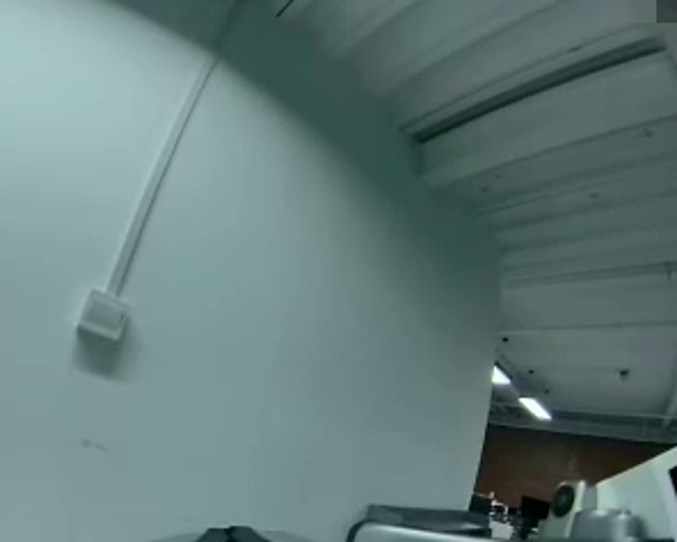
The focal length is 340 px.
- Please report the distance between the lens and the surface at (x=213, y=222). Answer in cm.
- 85.3 cm
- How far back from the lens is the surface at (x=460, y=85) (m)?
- 1.457 m
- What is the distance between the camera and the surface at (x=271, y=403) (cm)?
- 86.0 cm
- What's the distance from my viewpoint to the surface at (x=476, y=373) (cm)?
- 181.7 cm
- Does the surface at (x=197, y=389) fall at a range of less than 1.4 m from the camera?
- Yes
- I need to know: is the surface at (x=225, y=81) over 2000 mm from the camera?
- No
